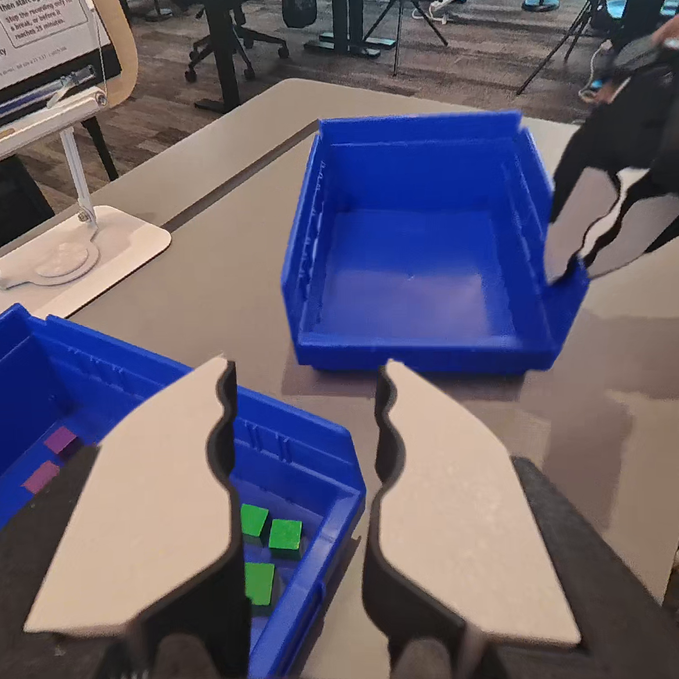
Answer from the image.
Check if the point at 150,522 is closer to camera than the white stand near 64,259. Yes
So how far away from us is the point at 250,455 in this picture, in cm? ~31.6cm
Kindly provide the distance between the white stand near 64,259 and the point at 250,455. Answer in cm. ~38.9cm
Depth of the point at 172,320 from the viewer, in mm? ~481mm
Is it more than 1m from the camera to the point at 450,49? Yes
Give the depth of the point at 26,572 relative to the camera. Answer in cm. ~6.1cm
